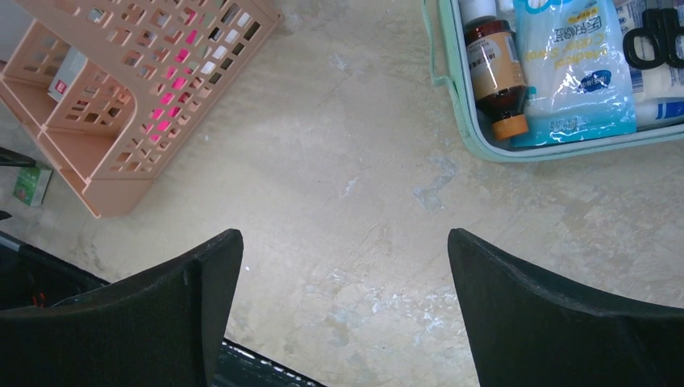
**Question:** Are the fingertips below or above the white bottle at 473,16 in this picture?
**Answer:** below

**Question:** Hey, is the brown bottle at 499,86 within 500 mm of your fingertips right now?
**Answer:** yes

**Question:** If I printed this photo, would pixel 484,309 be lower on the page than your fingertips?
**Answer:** yes

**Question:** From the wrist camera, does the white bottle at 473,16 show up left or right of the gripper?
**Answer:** right

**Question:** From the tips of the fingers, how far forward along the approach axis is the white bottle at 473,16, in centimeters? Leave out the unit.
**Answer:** 23.2

